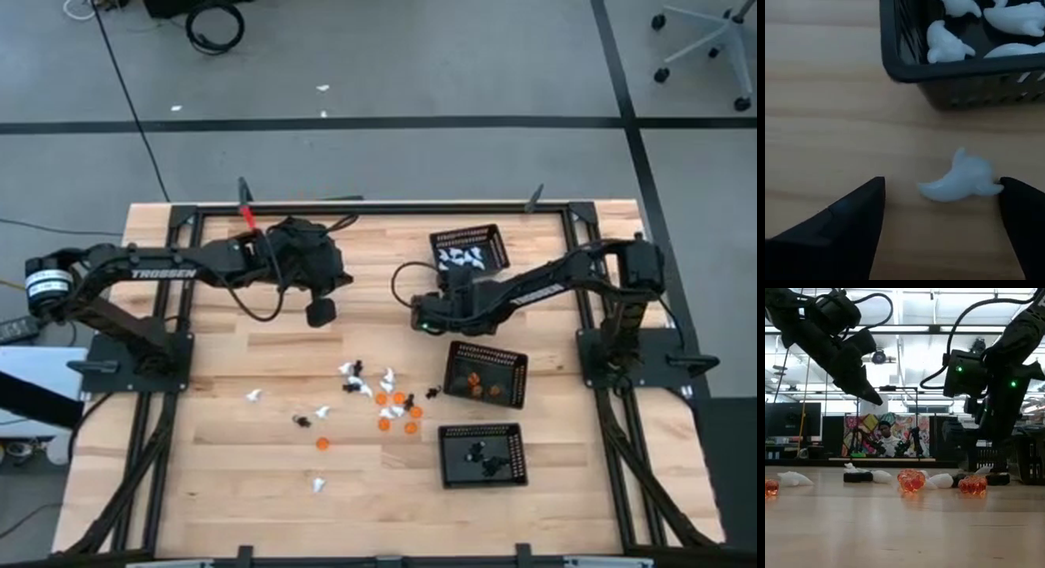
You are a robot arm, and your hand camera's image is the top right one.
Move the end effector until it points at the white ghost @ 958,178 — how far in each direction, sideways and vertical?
Shift it 0.6 centimetres to the right and 0.3 centimetres up.
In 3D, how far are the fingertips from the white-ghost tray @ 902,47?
My estimate: 5.8 centimetres.
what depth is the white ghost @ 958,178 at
The camera is 10.8 centimetres from the white ghost @ 958,178.
